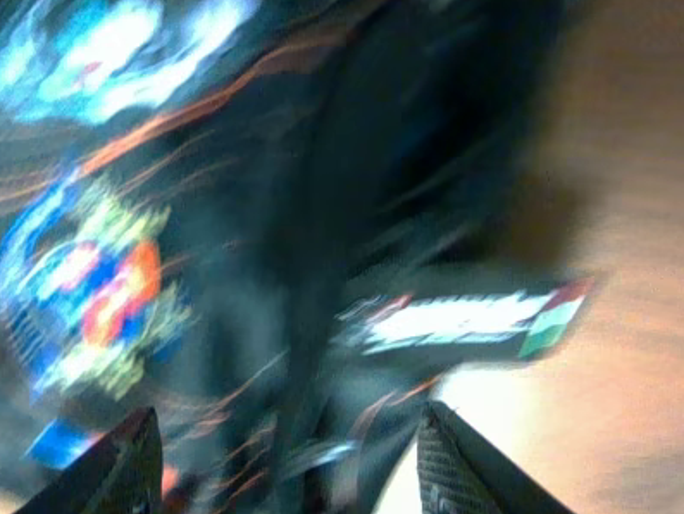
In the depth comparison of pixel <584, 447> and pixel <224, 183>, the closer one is pixel <224, 183>.
